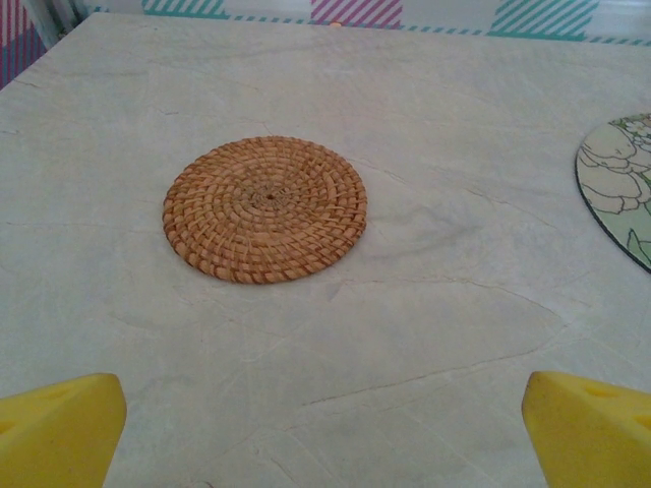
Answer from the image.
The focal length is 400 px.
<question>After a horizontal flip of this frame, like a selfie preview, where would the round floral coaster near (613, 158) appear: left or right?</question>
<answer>left</answer>
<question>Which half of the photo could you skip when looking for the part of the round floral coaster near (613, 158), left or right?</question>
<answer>left</answer>
